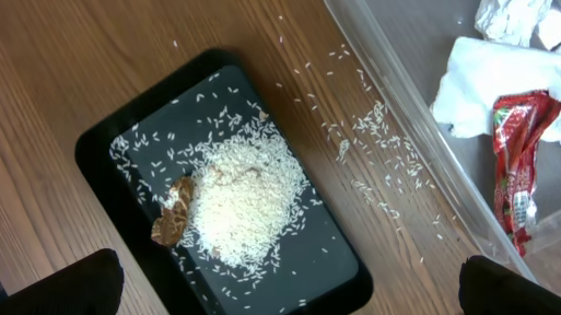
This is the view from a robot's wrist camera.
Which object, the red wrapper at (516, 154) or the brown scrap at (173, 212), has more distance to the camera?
the brown scrap
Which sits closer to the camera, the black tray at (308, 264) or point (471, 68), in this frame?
point (471, 68)
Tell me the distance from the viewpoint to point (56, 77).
37.9 centimeters
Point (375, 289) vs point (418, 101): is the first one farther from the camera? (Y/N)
Y
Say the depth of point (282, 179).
35.6 centimeters
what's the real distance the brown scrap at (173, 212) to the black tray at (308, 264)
14.5 centimeters
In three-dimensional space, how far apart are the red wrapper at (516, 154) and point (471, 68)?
8.2 centimeters
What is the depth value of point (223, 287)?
37.9 centimeters
